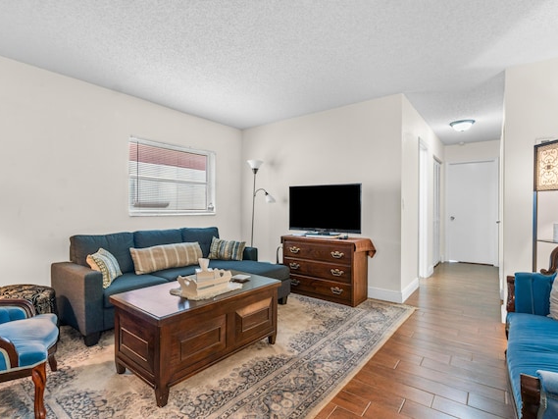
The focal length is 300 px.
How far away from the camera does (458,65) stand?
2.81m

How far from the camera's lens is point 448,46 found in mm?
2487

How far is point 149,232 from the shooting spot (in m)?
3.59

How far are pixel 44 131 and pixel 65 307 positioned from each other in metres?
1.72

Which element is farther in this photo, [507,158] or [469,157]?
[469,157]

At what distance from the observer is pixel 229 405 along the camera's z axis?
1.72m

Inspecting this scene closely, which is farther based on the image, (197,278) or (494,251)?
(494,251)

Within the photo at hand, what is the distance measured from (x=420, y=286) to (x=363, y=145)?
2.26 m

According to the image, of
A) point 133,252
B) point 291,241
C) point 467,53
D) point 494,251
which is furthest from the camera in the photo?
point 494,251

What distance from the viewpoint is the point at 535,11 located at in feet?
6.58

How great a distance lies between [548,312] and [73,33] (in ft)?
13.0

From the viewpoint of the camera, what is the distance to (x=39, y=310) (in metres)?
2.38

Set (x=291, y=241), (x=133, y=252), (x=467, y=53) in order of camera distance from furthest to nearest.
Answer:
(x=291, y=241) > (x=133, y=252) > (x=467, y=53)

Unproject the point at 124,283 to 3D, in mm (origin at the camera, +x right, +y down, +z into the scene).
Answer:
(-1405, 667, 2731)

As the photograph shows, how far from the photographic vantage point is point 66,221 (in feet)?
10.3

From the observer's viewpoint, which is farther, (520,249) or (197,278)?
(520,249)

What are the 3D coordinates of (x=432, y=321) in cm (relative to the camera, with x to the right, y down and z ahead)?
(156, 113, 301)

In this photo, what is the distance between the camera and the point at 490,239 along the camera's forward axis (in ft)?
19.4

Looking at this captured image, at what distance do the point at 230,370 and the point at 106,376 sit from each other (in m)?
0.82

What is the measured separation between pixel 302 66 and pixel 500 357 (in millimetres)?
2976

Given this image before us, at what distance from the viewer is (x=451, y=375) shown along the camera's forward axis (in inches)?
80.0

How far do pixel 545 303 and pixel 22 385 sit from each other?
342 cm

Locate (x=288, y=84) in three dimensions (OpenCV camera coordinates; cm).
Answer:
(11, -139, 332)
